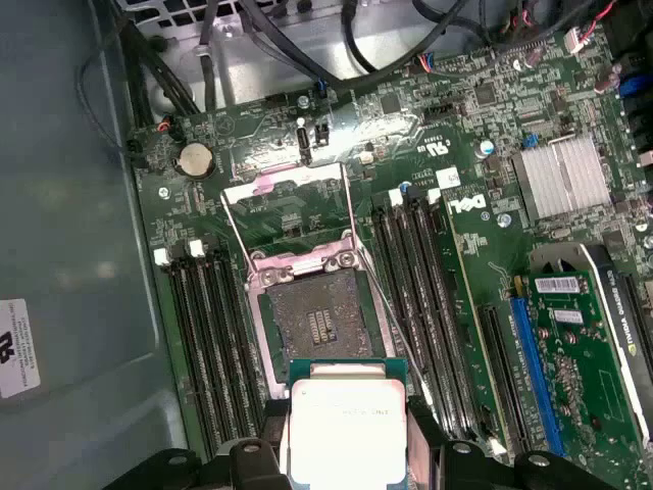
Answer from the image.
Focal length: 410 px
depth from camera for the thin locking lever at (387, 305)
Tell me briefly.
228 mm or so.
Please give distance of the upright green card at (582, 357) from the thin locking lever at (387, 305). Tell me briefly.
Looks like 96 mm.
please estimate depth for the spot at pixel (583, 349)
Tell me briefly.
That's 184 mm.
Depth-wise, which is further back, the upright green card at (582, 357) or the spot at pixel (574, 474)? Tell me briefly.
Farther: the upright green card at (582, 357)
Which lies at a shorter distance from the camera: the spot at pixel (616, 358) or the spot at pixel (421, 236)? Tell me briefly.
The spot at pixel (616, 358) is closer.
